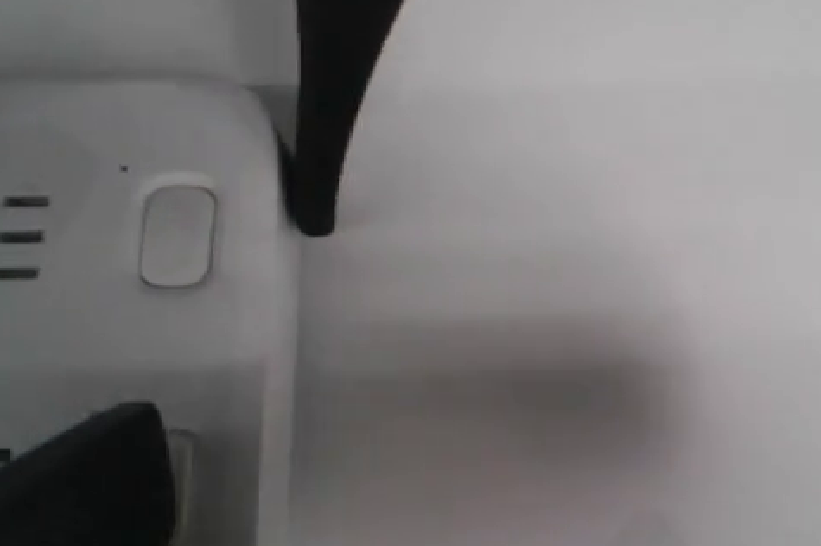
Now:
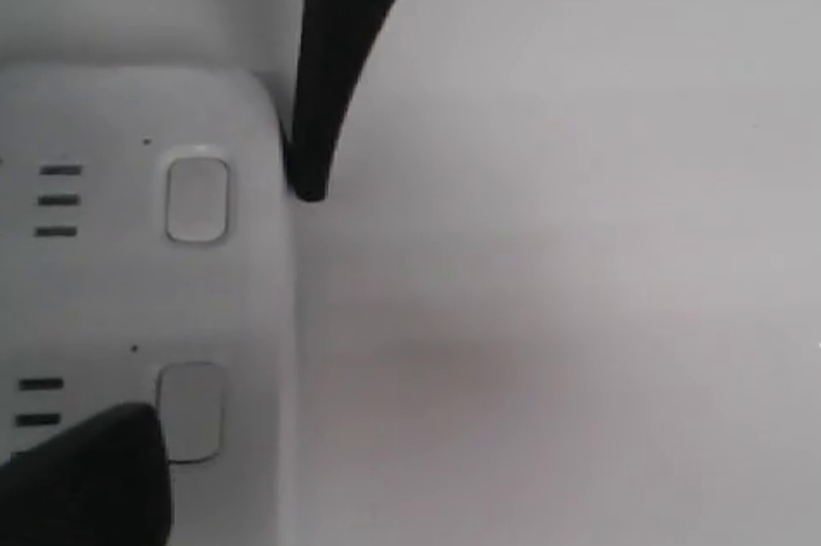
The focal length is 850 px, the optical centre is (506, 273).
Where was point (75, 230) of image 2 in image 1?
[36, 272]
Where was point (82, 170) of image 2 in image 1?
[49, 201]
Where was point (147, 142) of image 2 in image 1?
[124, 169]
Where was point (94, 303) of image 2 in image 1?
[53, 356]
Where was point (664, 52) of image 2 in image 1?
[730, 58]
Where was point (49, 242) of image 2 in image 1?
[6, 286]
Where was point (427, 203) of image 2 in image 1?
[452, 234]
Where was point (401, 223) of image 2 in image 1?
[422, 258]
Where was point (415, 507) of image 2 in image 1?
out of view
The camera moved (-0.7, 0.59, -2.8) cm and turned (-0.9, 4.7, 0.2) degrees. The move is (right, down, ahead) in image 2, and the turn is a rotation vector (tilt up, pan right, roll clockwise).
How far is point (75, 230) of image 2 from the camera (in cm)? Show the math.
Match in image 1: (36, 272)
Lens distortion: small
With the camera's turn undone = (36, 272) rotated by (0.9, -4.7, -0.2) degrees = (-60, 260)
Shift in x = -60 - 75 = -135 px
Pixels from centre = -60 - 506 = -566 px
Depth = (focal length * move right - pixels from centre * move ahead) / shift = (850 * (-0.7) - (-566) * (-2.8)) / (-135) = (-595 - 1584.8) / (-135) = -2179.8 / (-135) = 16.1 cm
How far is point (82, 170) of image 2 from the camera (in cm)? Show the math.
Match in image 1: (49, 201)
Lens distortion: small
With the camera's turn undone = (49, 201) rotated by (0.9, -4.7, -0.2) degrees = (-46, 185)
Shift in x = -46 - 82 = -128 px
Pixels from centre = -46 - 506 = -552 px
Depth = (focal length * move right - pixels from centre * move ahead) / shift = (850 * (-0.7) - (-552) * (-2.8)) / (-128) = (-595 - 1545.6) / (-128) = -2140.6 / (-128) = 16.7 cm
